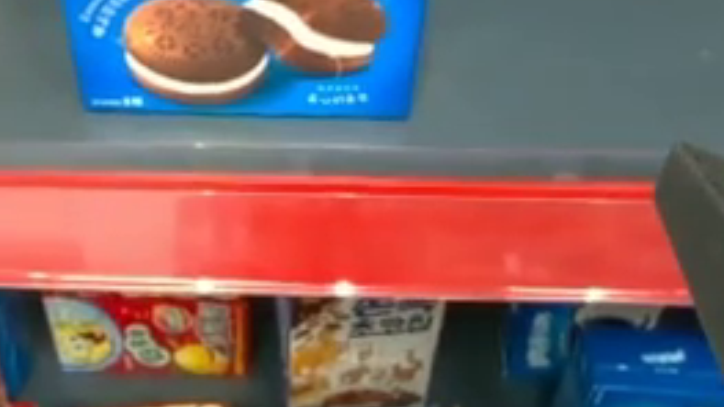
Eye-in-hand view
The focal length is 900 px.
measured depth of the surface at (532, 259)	273 mm
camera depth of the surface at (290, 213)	253 mm
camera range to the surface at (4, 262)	259 mm
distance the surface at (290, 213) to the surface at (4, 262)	89 mm
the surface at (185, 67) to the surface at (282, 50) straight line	28 mm
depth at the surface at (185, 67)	255 mm
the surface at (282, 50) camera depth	254 mm
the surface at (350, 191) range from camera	252 mm
